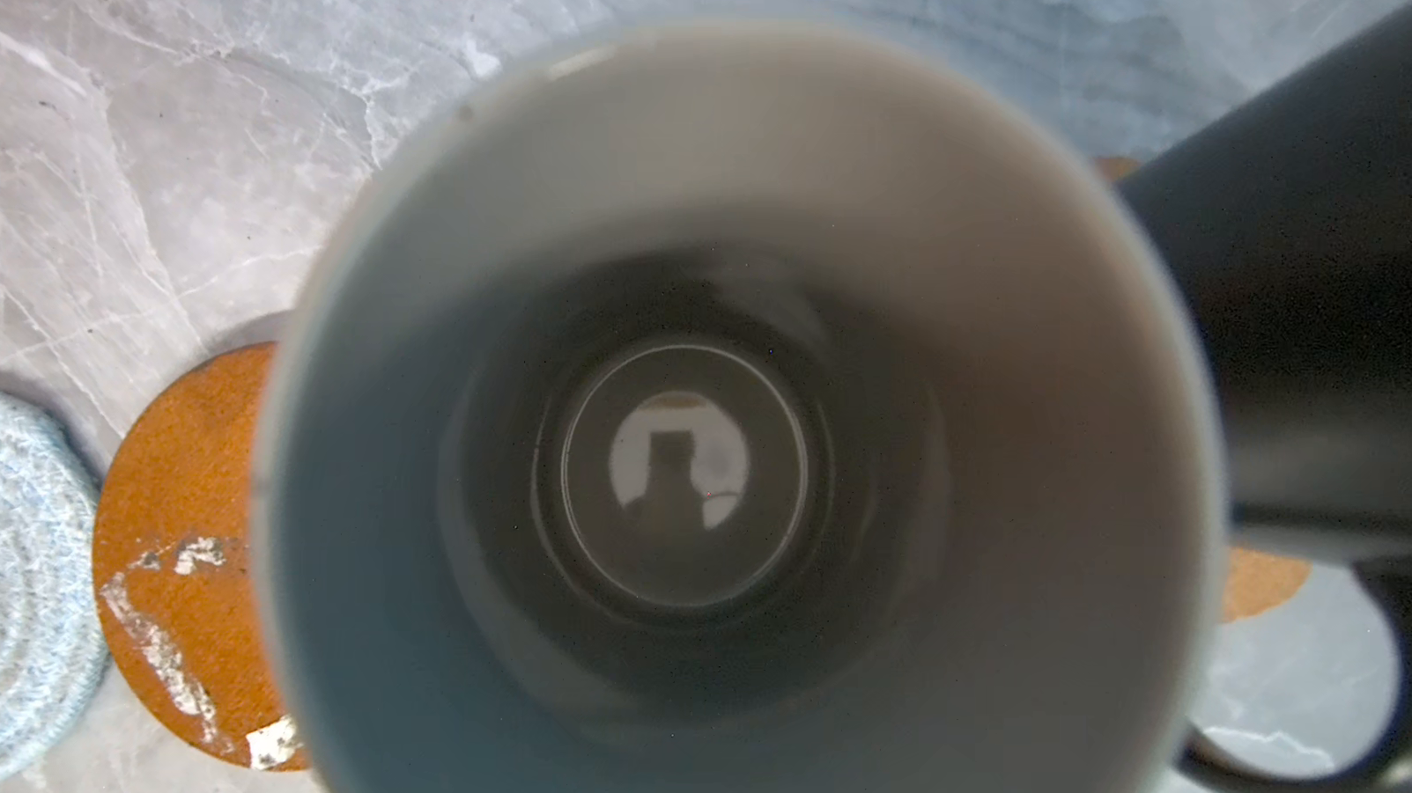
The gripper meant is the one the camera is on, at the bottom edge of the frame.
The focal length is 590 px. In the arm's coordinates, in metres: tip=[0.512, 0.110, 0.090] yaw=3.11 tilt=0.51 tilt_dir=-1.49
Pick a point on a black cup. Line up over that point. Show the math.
Black cup: at (1302, 338)
Where the gripper would land: (655, 637)
Offset right in the image ≈ 0.087 m
Offset up in the image ≈ 0.062 m
Image right, in the arm's axes = (cos(yaw), sin(yaw)) = (cos(3.11), sin(3.11)) = (-1.000, 0.032)
Image up, in the arm's axes = (-sin(yaw), cos(yaw)) = (-0.032, -1.000)
Move = offset right * image right + offset up * image up = 0.087 * (-1.000, 0.032) + 0.062 * (-0.032, -1.000) = (-0.089, -0.059) m
Target = tip + move = (0.512, 0.110) + (-0.089, -0.059) = (0.423, 0.051) m
Distance to move = sqrt((-0.089)^2 + (-0.059)^2) = 0.107 m
Lined up to begin with (within 0.02 m)? 0.107 >= 0.02, so no
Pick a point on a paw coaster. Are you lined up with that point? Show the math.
Paw coaster: at (1266, 583)
Where the gripper would land: (655, 637)
Offset right in the image ≈ 0.165 m
Offset up in the image ≈ 0.016 m
Image right, in the arm's axes = (cos(yaw), sin(yaw)) = (cos(3.11), sin(3.11)) = (-1.000, 0.032)
Image up, in the arm's axes = (-sin(yaw), cos(yaw)) = (-0.032, -1.000)
Move = offset right * image right + offset up * image up = 0.165 * (-1.000, 0.032) + 0.016 * (-0.032, -1.000) = (-0.166, -0.011) m
Target = tip + move = (0.512, 0.110) + (-0.166, -0.011) = (0.346, 0.099) m
Distance to move = sqrt((-0.166)^2 + (-0.011)^2) = 0.166 m
Lined up (within 0.02 m)? 0.166 >= 0.02, so no
